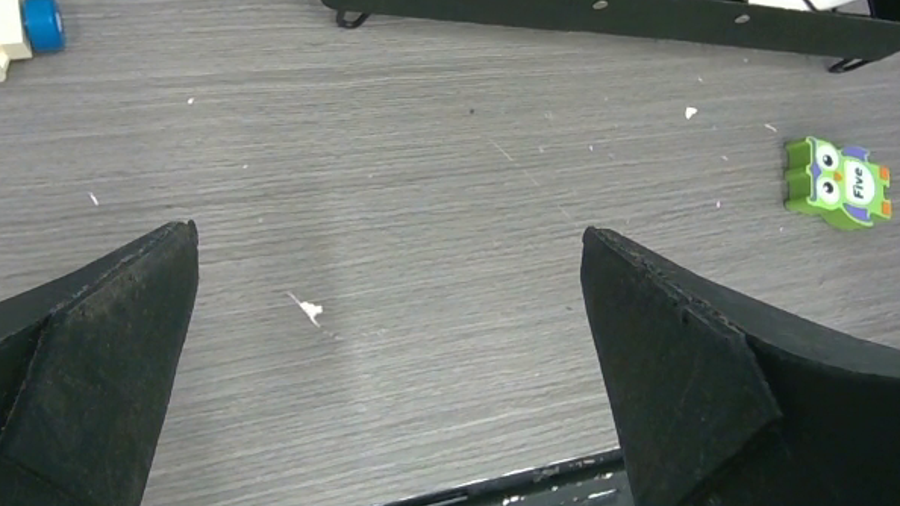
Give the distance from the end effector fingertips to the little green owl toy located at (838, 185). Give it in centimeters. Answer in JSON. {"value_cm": 40.2}
